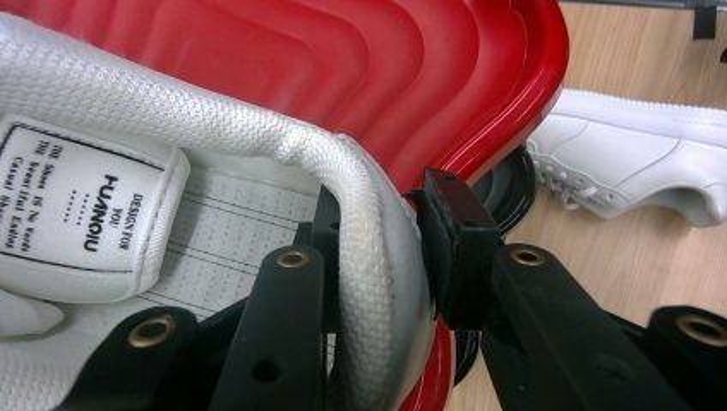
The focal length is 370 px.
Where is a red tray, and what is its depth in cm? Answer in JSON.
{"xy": [427, 77], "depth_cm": 18.5}
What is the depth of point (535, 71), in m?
0.180
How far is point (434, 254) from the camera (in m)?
0.095
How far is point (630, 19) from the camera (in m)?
0.475
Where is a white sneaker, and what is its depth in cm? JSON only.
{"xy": [626, 154], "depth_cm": 35.9}
